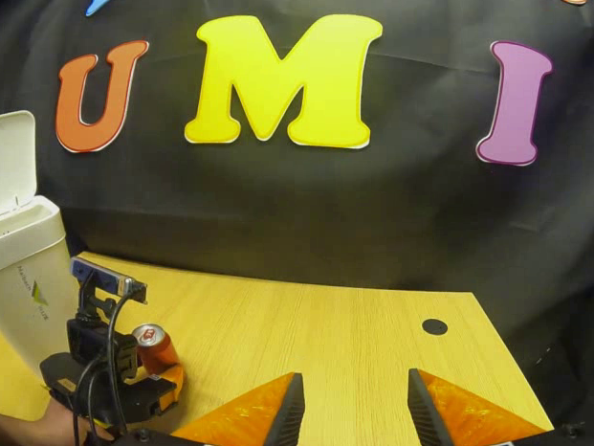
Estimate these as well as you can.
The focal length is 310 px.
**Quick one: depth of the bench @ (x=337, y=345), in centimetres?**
Roughly 51.2 cm

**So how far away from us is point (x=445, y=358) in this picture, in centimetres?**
Roughly 45.6 cm

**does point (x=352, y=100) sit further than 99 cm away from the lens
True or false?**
False

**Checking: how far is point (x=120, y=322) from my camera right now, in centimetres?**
Roughly 54.0 cm

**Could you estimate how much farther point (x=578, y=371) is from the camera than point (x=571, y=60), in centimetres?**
Roughly 11.9 cm

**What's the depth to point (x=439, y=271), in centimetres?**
Roughly 60.6 cm

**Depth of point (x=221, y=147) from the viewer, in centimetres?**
Roughly 53.9 cm

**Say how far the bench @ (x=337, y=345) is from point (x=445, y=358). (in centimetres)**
Roughly 20.4 cm

